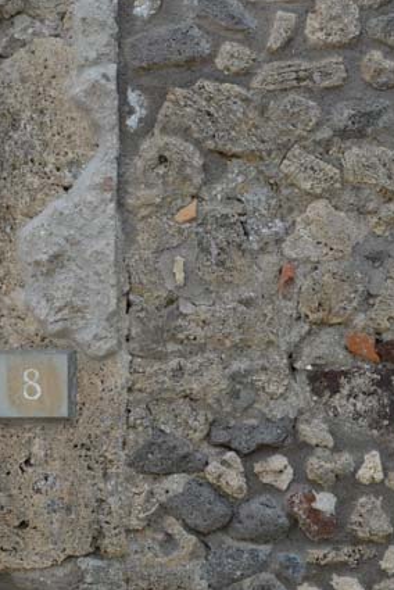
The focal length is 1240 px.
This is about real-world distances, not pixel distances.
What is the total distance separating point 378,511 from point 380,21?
3.65 feet

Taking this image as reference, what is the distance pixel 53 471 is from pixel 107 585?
0.28 meters

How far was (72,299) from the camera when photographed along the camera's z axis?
112 inches

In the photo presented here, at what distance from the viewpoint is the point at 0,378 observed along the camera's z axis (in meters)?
2.85

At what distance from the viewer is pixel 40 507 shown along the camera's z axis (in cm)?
283

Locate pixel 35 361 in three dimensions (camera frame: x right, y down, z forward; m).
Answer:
(-0.37, 0.15, 2.84)

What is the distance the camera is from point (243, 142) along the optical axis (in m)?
2.85

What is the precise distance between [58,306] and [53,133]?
1.33ft

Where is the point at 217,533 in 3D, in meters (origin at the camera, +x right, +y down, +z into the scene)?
(0.04, 0.53, 2.80)

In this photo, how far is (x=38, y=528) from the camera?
2828 mm

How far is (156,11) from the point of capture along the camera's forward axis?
113 inches

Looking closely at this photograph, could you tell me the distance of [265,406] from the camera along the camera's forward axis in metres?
2.81

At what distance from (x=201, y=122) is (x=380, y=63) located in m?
0.43

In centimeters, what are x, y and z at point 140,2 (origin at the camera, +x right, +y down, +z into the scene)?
(-13, -69, 288)

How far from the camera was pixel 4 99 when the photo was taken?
2.91 metres

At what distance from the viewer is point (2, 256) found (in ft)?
9.46

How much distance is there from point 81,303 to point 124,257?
145mm

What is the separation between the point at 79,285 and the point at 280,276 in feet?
1.51
